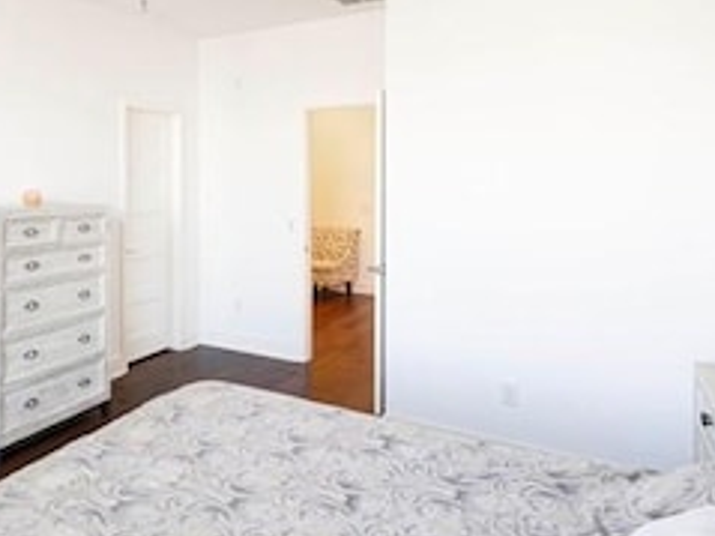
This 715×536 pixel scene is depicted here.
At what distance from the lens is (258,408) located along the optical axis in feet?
7.98

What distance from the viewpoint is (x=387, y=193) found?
4.02 m

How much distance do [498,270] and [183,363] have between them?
254 centimetres

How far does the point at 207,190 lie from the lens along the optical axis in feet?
18.2

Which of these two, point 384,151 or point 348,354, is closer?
point 384,151

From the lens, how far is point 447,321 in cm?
400

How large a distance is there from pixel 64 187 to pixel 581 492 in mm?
3365

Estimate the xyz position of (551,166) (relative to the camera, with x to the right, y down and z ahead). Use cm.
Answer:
(85, -54, 374)

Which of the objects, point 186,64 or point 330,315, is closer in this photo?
point 186,64

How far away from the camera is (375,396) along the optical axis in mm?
4619

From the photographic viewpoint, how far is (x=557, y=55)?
12.0 ft

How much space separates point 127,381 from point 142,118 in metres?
2.05

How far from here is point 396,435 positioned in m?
2.35

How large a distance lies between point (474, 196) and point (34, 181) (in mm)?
2603

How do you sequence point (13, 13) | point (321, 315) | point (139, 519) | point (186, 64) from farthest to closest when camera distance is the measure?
point (321, 315) → point (186, 64) → point (13, 13) → point (139, 519)

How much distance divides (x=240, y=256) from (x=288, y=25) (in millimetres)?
1931

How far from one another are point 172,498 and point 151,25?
406 centimetres

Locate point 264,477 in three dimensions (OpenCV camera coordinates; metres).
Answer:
(-0.30, 0.59, 1.94)

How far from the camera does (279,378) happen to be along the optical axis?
16.4ft

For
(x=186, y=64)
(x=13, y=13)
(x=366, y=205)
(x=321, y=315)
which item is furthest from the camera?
(x=366, y=205)

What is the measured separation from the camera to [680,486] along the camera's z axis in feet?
6.70

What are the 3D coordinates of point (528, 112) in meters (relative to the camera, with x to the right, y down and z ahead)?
(0.75, -0.81, 3.73)
